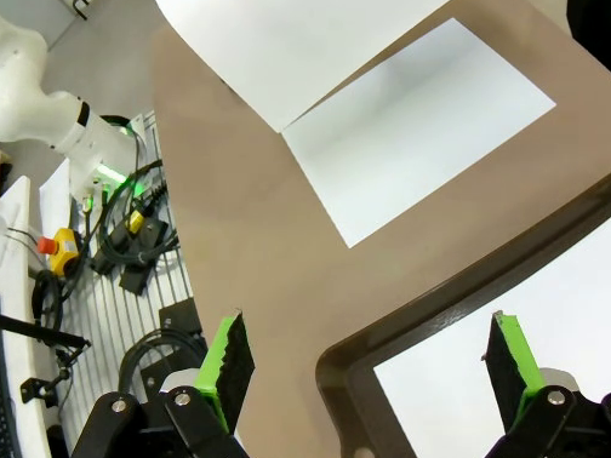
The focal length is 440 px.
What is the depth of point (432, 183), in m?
0.487
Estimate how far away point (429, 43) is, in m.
0.579
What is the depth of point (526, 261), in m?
0.409
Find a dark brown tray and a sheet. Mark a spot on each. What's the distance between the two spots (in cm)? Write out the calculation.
Dark brown tray: at (355, 400), depth ~ 40.0 cm
Sheet: at (433, 109), depth ~ 52.8 cm
Gap across the image ~ 32.1 cm
Depth gap = 52.8 - 40.0 = 12.8 cm
Straight-line distance = sqrt(gap across the image**2 + depth gap**2) = sqrt(32.1**2 + 12.8**2) = 34.6 cm
